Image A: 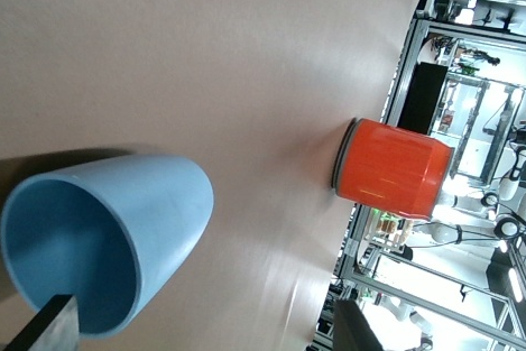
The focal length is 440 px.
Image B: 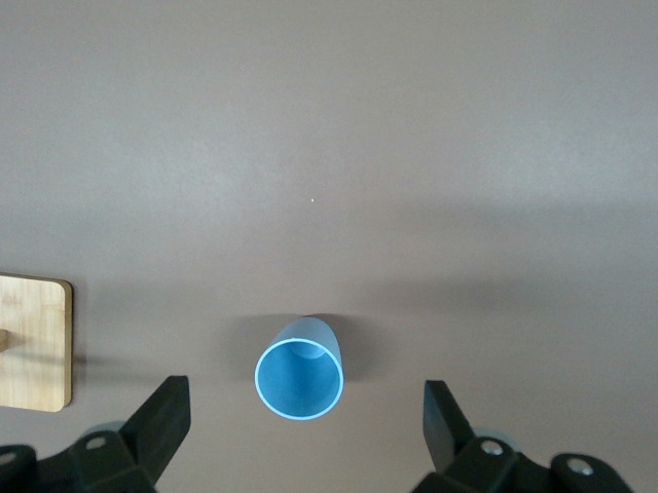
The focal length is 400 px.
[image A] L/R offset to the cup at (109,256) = 6 cm left
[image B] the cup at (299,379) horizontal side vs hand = Left
